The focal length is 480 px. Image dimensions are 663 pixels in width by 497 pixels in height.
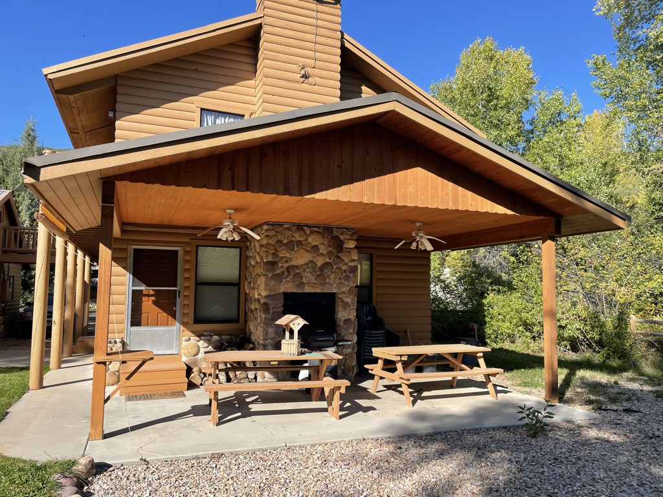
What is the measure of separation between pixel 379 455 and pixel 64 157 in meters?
3.91

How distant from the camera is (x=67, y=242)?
35.2 ft

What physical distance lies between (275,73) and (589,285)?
900 centimetres

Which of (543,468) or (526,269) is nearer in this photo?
(543,468)

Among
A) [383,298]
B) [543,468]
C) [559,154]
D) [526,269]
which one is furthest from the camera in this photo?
[559,154]

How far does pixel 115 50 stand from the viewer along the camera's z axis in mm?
7238

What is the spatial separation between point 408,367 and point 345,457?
2.68m

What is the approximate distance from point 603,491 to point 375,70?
7.73 m

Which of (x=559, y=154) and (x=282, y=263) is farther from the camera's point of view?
(x=559, y=154)

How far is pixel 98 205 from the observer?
19.5 feet

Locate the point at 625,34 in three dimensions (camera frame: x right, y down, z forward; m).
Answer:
(10.68, -7.78, 17.44)

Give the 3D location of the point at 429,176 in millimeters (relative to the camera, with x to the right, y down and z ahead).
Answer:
(1251, -913, 6117)

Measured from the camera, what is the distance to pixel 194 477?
12.9 feet

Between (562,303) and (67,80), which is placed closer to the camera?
(67,80)

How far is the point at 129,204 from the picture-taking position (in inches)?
242

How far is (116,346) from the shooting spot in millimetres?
7711

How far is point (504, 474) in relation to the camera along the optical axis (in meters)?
4.21

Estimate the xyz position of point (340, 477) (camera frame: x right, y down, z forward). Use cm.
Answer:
(8, 193, 404)

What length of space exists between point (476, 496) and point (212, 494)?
2051 millimetres

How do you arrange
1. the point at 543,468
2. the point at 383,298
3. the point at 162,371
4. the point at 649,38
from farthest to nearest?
the point at 649,38 → the point at 383,298 → the point at 162,371 → the point at 543,468

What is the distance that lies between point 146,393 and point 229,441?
9.48 feet

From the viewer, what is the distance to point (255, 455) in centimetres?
451

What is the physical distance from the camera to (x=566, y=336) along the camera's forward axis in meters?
11.6
